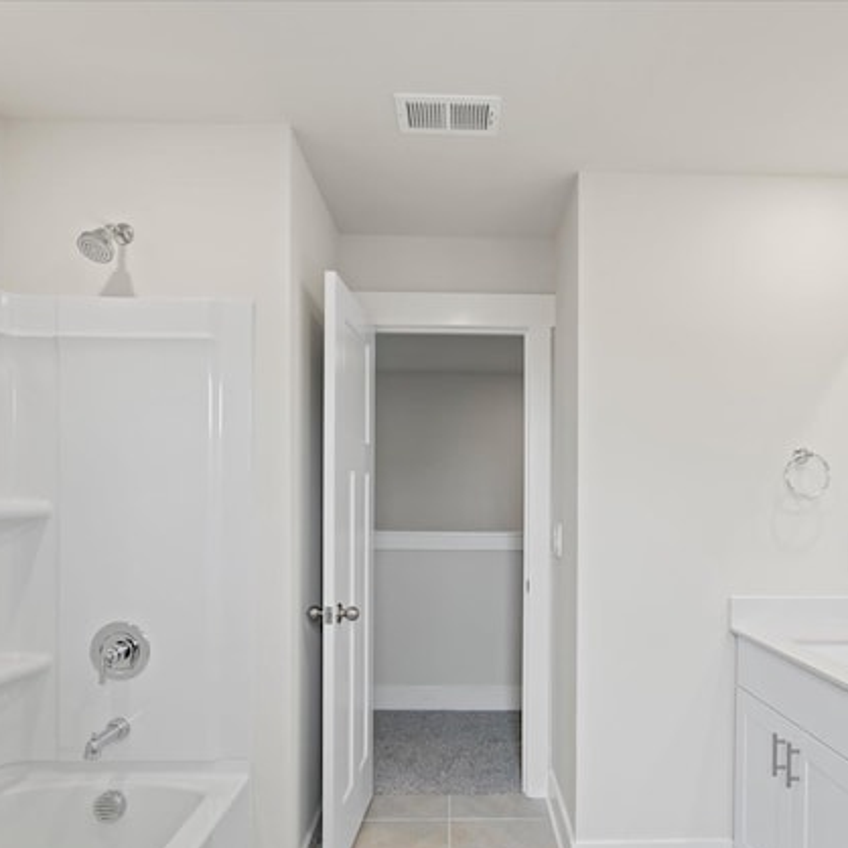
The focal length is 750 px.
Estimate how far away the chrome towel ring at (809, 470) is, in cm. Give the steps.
Edge pixels: (806, 447), (806, 501)
Actual span ≈ 18.5 cm
Span in the image = 501 − 447 = 54 px
Depth = focal length × actual span ÷ span in the image = 750 × 18.5 ÷ 54 = 256.9 cm
